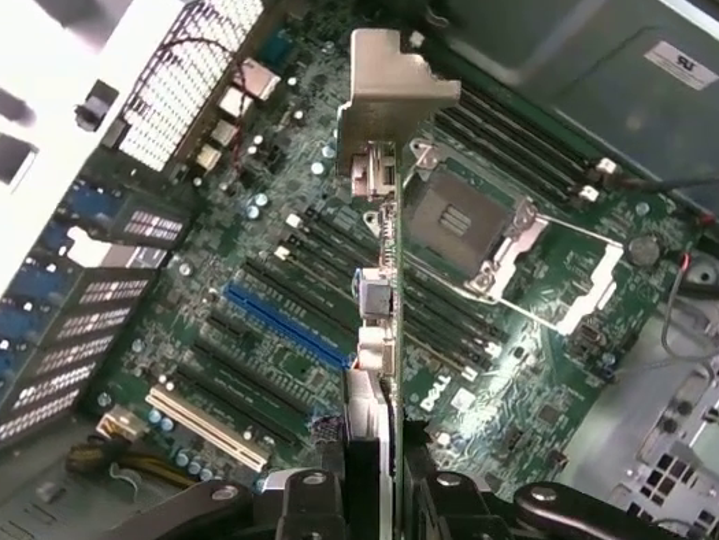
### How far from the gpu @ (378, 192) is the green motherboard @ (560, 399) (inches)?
10.3 inches.

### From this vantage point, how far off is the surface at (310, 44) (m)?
0.346 metres.

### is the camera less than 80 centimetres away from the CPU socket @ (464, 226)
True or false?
True.

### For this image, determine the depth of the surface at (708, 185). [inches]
12.7 inches.

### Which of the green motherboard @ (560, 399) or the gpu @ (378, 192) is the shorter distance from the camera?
The gpu.

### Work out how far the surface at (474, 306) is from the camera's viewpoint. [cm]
34.9 centimetres.

